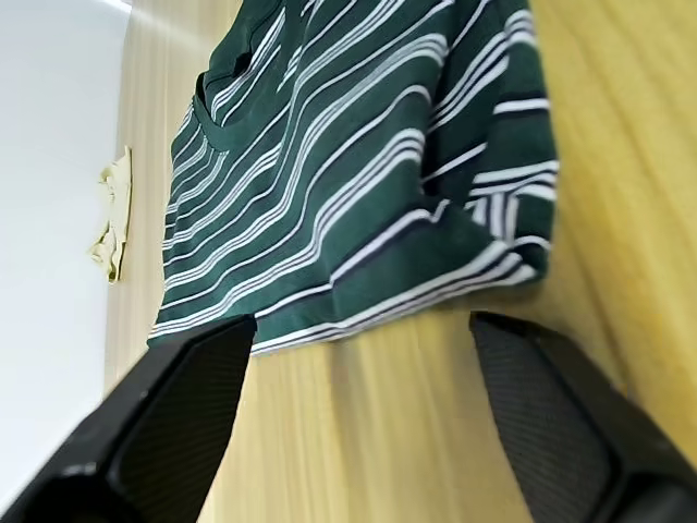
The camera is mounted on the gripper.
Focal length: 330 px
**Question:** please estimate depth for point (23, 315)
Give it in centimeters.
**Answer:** 54.1

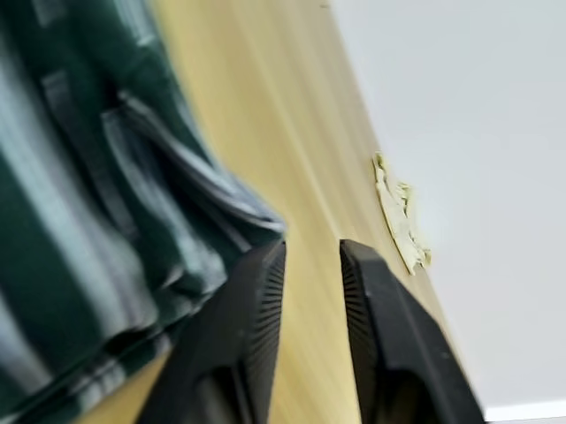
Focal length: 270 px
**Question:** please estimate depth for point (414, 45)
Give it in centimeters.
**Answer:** 47.9

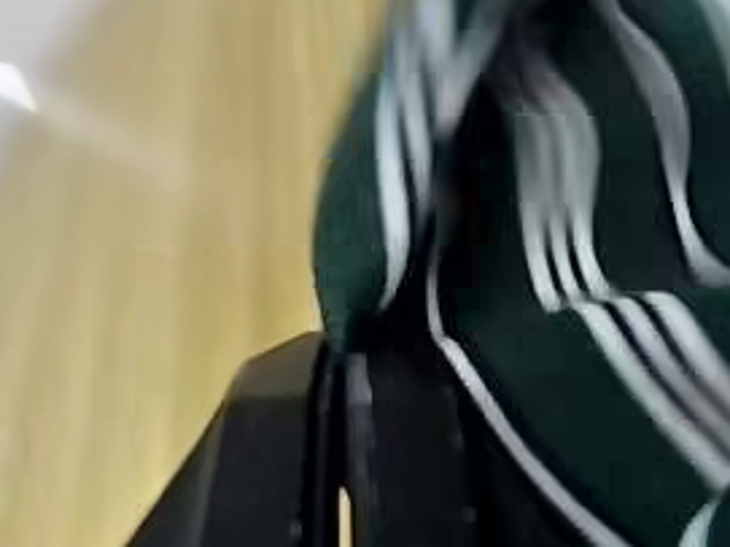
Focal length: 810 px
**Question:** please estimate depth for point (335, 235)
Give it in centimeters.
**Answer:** 9.6

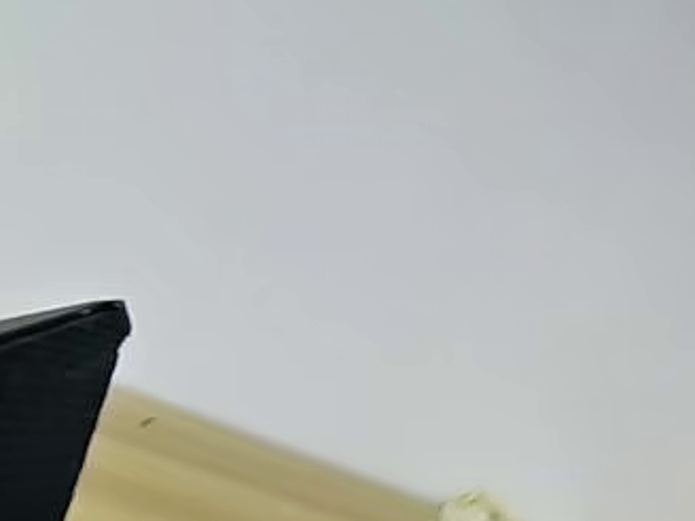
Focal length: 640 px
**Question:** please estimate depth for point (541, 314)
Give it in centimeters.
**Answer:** 70.1

